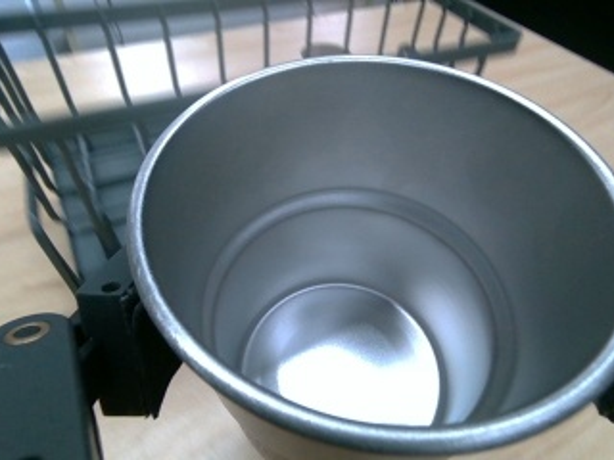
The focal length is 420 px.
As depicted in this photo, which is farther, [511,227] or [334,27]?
[334,27]

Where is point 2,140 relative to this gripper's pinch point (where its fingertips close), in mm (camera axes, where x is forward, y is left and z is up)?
(18, 106, 30)

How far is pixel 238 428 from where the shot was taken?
168 mm

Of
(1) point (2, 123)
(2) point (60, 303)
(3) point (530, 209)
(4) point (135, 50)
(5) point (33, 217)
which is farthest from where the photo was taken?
(4) point (135, 50)

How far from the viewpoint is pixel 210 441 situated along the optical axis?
0.17 metres

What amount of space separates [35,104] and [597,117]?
1.481ft

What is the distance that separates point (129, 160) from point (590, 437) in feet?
0.88

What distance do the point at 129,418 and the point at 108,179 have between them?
0.12 meters

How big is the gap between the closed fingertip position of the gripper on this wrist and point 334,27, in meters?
0.39

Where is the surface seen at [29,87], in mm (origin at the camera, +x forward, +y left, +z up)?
(330, 219, 113)

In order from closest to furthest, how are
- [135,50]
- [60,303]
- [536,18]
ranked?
[60,303]
[135,50]
[536,18]

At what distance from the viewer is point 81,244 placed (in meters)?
0.20

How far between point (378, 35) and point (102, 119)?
36.7 centimetres

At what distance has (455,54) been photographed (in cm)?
18.9

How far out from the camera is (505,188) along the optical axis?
0.265 ft

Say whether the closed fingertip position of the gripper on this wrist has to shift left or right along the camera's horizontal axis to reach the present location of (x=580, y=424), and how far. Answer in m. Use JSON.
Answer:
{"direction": "right", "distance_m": 0.107}

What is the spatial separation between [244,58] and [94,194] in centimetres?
22.3

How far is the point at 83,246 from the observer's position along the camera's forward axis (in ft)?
0.65

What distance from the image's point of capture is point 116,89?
33.7 centimetres

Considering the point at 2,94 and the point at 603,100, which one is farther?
the point at 603,100

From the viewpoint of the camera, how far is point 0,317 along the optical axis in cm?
19.6

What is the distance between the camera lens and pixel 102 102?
0.32m

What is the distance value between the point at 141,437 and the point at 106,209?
4.38 inches

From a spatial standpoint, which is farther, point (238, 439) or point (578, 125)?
point (578, 125)

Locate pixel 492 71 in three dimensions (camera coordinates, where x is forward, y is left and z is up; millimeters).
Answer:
(389, -175, 150)

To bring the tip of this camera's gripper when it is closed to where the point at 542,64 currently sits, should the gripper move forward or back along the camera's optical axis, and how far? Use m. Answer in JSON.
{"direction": "forward", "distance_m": 0.295}

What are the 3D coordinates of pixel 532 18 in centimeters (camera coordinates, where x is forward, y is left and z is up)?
(105.9, -58.4, 54.9)
